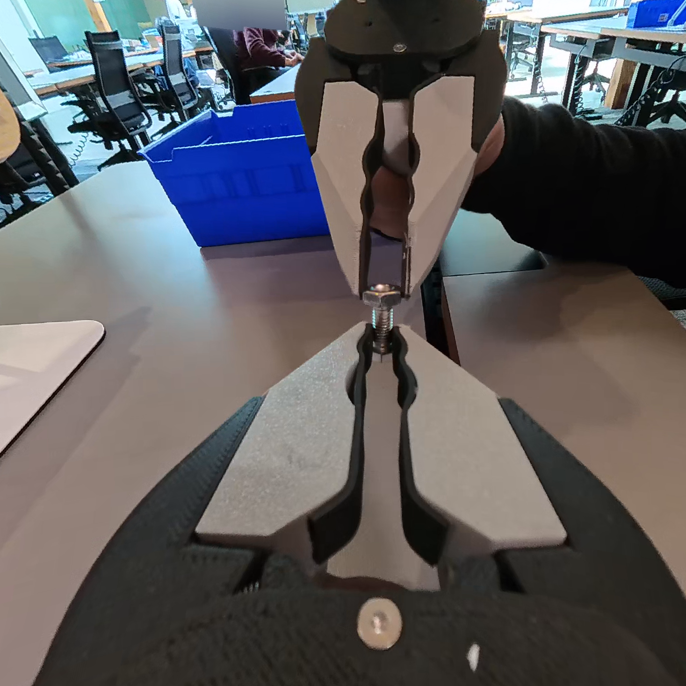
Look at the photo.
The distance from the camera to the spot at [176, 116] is 448.2 centimeters.
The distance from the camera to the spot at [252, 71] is 272.1 centimeters.
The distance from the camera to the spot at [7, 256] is 51.7 centimeters.
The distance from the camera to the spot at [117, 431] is 25.5 centimeters.
